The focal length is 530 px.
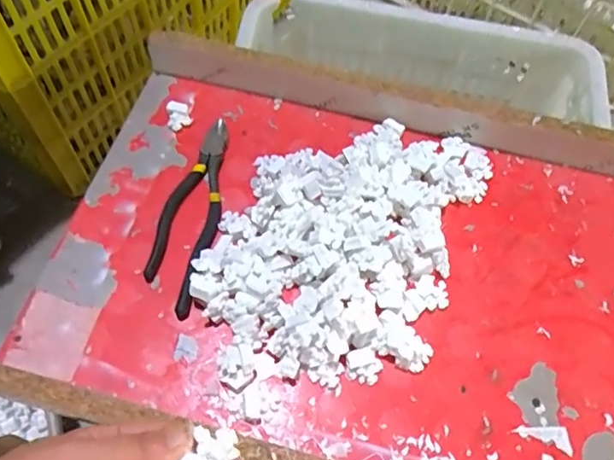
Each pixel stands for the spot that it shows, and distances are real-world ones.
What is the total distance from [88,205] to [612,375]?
48.2cm

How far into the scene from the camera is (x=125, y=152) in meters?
0.53

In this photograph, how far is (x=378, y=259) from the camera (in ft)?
1.51

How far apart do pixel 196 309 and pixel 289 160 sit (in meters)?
0.17

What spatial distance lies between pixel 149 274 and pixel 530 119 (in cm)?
38.9

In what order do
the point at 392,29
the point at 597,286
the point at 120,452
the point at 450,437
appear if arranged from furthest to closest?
the point at 392,29
the point at 597,286
the point at 450,437
the point at 120,452

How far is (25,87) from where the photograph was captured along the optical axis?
63.1cm

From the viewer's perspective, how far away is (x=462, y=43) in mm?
670

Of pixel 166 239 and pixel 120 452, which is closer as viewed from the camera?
pixel 120 452

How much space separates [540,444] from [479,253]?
0.17m

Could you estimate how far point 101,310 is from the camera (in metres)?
0.45

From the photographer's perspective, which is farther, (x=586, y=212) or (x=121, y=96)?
(x=121, y=96)

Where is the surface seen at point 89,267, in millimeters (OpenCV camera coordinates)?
(-191, 33, 466)

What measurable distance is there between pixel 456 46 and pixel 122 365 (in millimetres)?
539

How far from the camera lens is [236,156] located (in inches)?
20.84

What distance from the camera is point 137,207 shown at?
1.648 feet

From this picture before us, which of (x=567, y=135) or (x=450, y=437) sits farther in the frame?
(x=567, y=135)

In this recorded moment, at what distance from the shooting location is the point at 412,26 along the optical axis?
2.197ft

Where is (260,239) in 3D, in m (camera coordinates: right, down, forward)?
(-0.042, 0.008, 0.476)

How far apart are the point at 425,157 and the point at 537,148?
0.12 m

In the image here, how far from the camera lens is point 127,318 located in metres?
0.45

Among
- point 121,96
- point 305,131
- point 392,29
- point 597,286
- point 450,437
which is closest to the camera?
point 450,437

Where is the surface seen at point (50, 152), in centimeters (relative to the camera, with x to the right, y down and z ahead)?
(-34.9, -10.6, 72.3)
